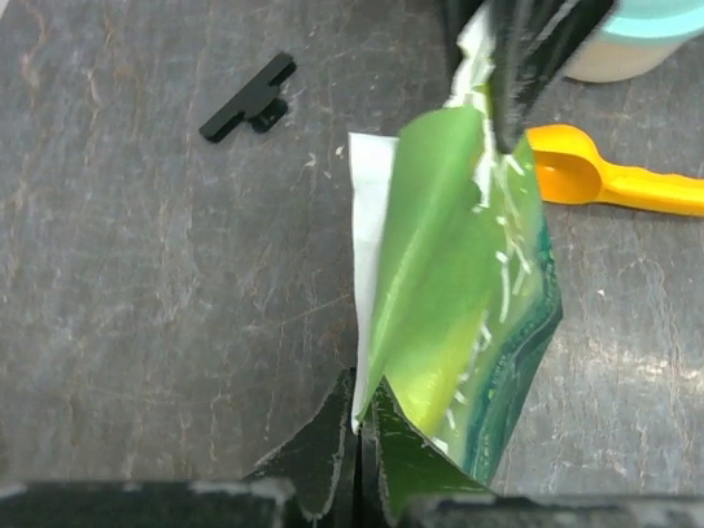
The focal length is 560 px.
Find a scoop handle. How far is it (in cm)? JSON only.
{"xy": [667, 193], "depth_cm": 40.3}
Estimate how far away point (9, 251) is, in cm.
46.1
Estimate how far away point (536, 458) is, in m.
0.395
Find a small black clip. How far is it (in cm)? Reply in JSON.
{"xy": [254, 107], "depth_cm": 45.8}
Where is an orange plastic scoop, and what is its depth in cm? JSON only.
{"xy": [582, 178], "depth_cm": 40.2}
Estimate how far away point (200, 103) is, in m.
0.481
